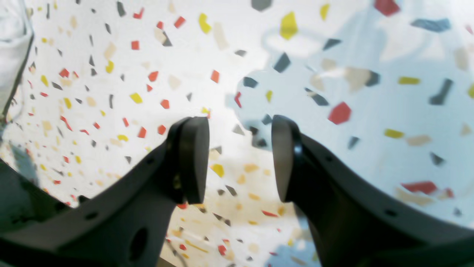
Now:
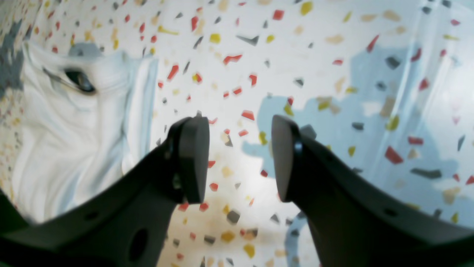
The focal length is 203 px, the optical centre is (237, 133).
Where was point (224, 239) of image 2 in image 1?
hidden
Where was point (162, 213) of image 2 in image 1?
on the gripper
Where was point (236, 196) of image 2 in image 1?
[192, 110]
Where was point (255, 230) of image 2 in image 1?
[220, 144]
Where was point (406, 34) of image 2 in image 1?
out of view
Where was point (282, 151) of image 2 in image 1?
on the gripper
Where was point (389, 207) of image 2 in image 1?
on the gripper
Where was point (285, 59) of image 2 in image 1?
out of view
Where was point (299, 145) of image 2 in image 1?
on the gripper
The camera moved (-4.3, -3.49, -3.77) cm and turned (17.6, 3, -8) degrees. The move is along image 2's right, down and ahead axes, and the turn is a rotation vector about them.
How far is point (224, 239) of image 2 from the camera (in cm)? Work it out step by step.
Same point in image 1: hidden, so can't triangulate
Depth by eye: about 19.7 cm
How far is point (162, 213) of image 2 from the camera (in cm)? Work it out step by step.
Same point in image 1: it moves with the camera, so can't triangulate
Depth by eye: about 8.0 cm
